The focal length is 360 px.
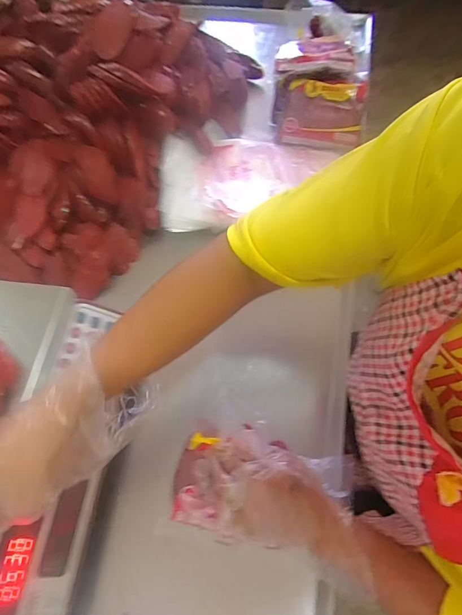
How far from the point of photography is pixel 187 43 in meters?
0.586

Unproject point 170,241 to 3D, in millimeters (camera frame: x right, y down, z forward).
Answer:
(-91, -100, 544)

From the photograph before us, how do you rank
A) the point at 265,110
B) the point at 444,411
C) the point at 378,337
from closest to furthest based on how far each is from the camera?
the point at 444,411
the point at 378,337
the point at 265,110

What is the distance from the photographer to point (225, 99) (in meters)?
0.625

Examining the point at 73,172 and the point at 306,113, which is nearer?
the point at 73,172

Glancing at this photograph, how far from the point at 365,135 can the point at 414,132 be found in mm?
441

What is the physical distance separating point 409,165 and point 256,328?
1.275ft

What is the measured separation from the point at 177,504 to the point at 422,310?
1.073ft

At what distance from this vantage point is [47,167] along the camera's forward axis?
0.516 metres

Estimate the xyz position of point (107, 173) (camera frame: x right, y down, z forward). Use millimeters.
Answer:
(-177, -192, 514)

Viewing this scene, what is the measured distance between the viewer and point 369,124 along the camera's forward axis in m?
0.594

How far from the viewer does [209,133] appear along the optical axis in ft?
1.971

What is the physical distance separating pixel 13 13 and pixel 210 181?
38.6 centimetres

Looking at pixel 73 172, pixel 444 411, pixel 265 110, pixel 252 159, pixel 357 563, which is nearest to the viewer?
pixel 444 411

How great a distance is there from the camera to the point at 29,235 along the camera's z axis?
494 millimetres

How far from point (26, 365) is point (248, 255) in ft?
0.844

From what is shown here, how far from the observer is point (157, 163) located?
1.810 ft

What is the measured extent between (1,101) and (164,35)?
0.263 meters

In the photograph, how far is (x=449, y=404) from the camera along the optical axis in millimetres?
248

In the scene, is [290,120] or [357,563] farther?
[290,120]

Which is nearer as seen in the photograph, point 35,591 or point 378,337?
point 378,337

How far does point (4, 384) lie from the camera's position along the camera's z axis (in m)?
0.347

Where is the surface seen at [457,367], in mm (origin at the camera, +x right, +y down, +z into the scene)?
(147, 39, 233)
